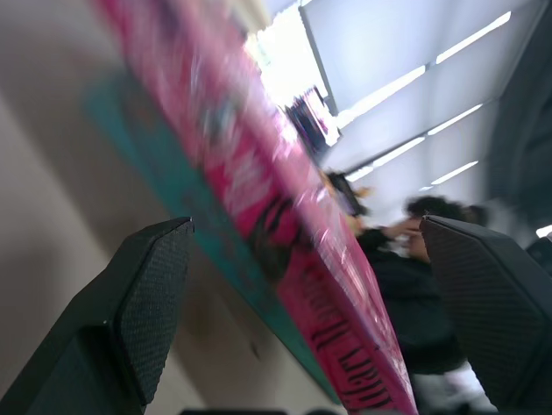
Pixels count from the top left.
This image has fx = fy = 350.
am i right that point [372, 335] is further from camera than point [182, 204]
no
What's the z-distance of point [33, 318] from the camera?
Around 8.1 cm.
Point [498, 252] vs point [42, 265]: is the first one nearer the camera?
yes
Less than 4 cm from the camera: is that where point [471, 261] is?
no
Need depth of point [306, 365] from the camera.
20.4 cm or so.
Estimate, in the real 3D scene, the distance from point [372, 335] to point [306, 365].
Approximately 8.8 cm.
